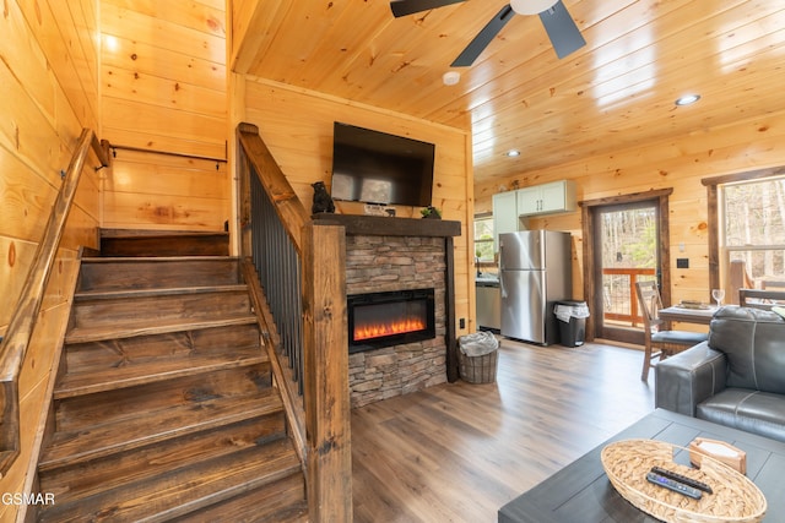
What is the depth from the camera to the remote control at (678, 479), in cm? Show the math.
Edges: (652, 468), (712, 490)
Actual span across the view ~ 20.2 cm
Apparent span = sqrt((712 - 652)**2 + (490 - 468)**2) = 64 px
Focal length ~ 360 px
Depth = focal length * actual span / apparent span = 360 * 20.2 / 64 = 113.6 cm
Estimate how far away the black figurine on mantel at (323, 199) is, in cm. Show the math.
Edges: (322, 181), (322, 213)
Actual span across the view ~ 24.6 cm
Apparent span = 213 - 181 = 32 px
Depth = focal length * actual span / apparent span = 360 * 24.6 / 32 = 276.8 cm
